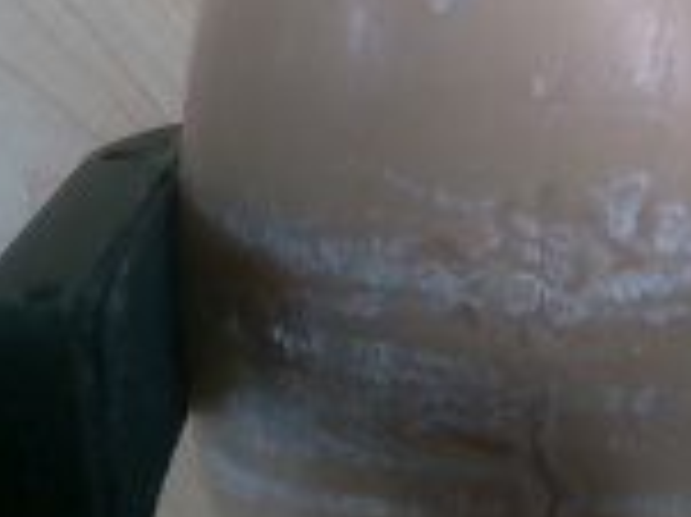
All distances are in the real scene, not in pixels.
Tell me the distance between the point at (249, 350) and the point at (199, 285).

about 0.3 inches

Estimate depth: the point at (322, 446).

about 3.3 inches

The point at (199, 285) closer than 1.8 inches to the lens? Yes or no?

no

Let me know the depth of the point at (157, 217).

about 3.3 inches

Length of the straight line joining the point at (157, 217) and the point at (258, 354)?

about 0.6 inches

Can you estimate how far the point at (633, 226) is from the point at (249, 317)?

about 1.3 inches

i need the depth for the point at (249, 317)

about 3.3 inches

